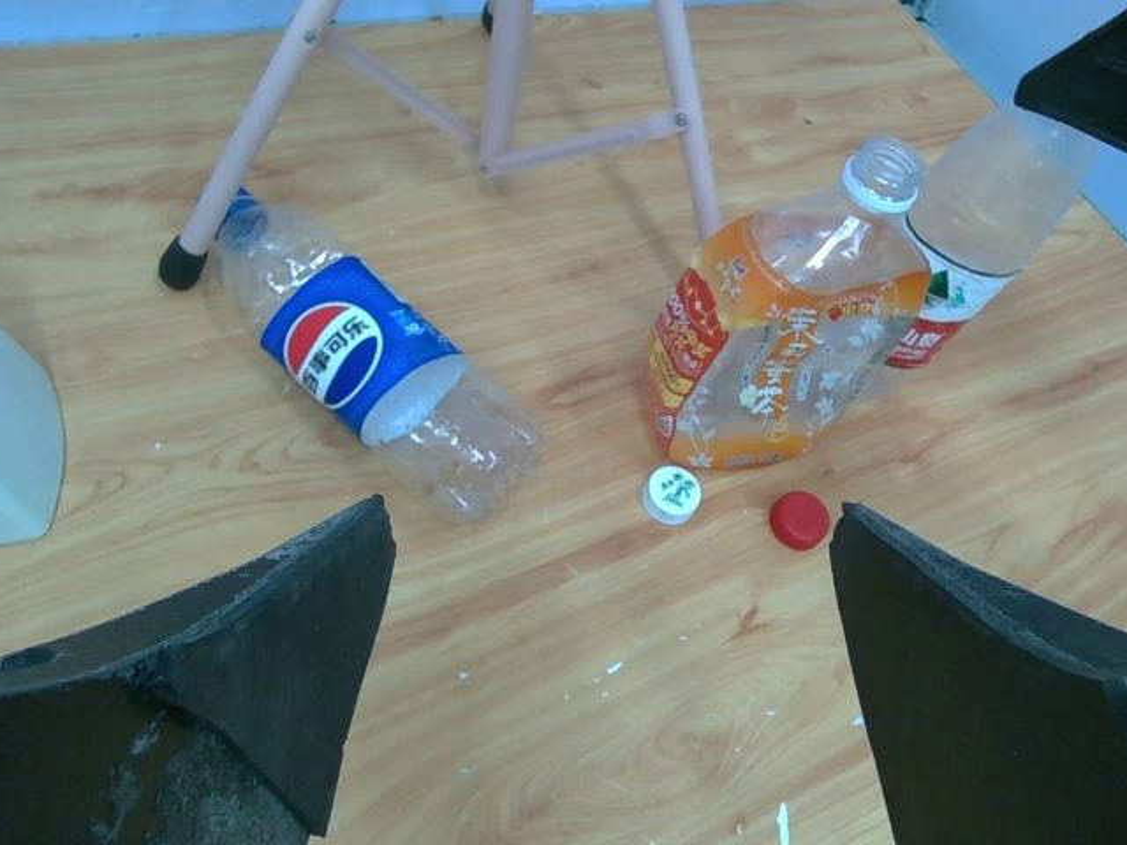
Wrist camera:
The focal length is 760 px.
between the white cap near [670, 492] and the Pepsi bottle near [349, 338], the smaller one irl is the white cap.
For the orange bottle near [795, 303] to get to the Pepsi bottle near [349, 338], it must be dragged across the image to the left.
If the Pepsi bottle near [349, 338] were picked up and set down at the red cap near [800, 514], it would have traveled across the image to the right.
